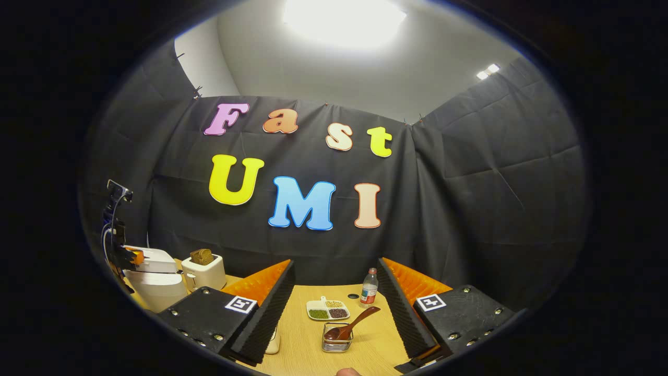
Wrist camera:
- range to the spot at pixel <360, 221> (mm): 962
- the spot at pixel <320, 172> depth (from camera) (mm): 988
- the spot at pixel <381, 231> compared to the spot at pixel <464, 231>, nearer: spot at pixel <464, 231>
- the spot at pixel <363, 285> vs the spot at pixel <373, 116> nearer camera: spot at pixel <363, 285>
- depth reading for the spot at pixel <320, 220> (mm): 918
